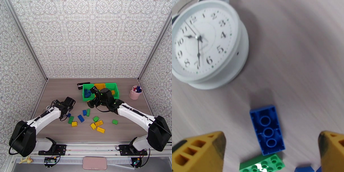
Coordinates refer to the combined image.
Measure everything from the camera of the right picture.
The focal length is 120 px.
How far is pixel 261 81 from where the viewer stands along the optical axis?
6.35 inches

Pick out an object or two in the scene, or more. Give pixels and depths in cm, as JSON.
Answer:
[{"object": "desk", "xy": [309, 56], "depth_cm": 16.5}, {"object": "white alarm clock", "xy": [204, 42], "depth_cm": 11.4}, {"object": "blue brick", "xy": [267, 130], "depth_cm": 14.4}]

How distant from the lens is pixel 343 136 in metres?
0.065

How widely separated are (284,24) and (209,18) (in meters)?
0.114

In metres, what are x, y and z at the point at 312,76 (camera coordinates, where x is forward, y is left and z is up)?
(0.165, -0.081, 0.014)

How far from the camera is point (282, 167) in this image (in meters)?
0.138

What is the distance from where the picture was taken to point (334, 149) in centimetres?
5.9

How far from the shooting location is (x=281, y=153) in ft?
0.530

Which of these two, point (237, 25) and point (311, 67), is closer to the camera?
point (237, 25)

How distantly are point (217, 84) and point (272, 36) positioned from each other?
103 mm

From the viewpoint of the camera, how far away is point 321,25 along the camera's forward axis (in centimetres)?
16.7

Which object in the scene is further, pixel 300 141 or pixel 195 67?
pixel 300 141

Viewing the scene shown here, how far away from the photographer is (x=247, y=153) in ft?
0.523

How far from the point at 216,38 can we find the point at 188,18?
0.059 meters

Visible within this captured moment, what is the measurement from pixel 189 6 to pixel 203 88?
0.173 meters

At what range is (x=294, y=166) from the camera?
16.3cm

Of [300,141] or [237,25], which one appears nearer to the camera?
[237,25]

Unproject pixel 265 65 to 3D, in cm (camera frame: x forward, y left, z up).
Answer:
(16.2, -1.0, 2.9)
